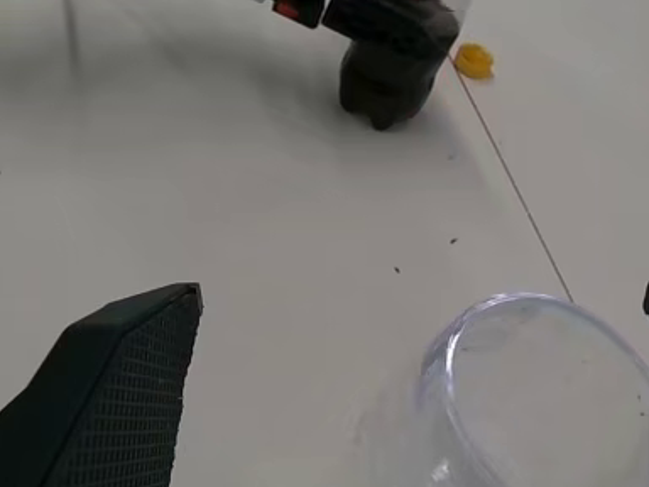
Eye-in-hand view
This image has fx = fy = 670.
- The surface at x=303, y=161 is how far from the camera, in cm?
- 42 centimetres
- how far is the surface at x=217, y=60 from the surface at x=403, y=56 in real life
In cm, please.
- 13 centimetres
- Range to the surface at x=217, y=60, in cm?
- 45 centimetres
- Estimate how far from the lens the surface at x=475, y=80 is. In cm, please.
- 52 centimetres
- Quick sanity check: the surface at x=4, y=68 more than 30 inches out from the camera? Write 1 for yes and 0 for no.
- 0
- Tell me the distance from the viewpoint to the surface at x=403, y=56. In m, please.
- 0.40 metres
